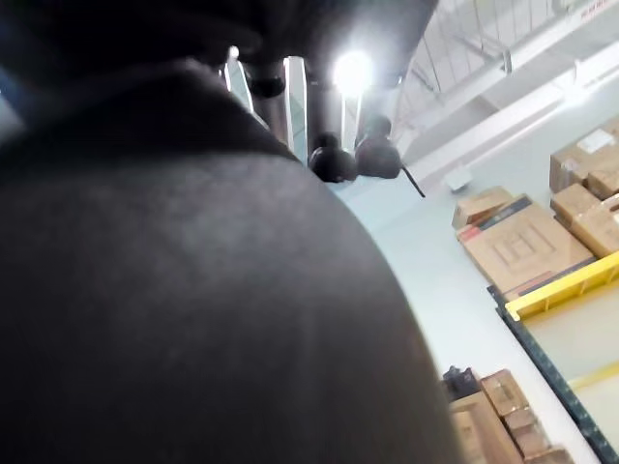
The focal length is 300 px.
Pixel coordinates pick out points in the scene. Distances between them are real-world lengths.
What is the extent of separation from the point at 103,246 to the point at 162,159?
0.058 feet

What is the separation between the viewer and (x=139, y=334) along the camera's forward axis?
0.132 ft

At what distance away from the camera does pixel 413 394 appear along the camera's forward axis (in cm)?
4.8

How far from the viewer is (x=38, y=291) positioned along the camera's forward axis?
4.0 cm

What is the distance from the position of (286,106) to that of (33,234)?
0.275ft

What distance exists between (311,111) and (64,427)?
10.3 cm

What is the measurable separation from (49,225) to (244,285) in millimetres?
29

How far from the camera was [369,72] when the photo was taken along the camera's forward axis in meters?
0.087

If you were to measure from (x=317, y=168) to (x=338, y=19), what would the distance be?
4.9 cm

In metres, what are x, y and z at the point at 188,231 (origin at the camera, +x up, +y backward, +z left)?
(0.002, -0.048, 0.017)

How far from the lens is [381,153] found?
110 mm

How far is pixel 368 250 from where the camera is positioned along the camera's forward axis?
0.063 metres

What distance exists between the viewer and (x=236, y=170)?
5.6 centimetres

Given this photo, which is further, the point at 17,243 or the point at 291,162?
the point at 291,162

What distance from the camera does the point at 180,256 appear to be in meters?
0.046

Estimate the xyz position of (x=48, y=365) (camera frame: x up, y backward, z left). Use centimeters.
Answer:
(-1.4, -3.7, 3.0)

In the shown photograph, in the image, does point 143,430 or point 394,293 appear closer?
point 143,430

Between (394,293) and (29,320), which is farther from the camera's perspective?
(394,293)

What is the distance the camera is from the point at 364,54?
0.079 m

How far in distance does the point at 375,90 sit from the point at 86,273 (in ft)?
0.303

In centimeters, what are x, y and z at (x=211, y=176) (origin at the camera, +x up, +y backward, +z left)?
(1.3, -5.4, 1.5)
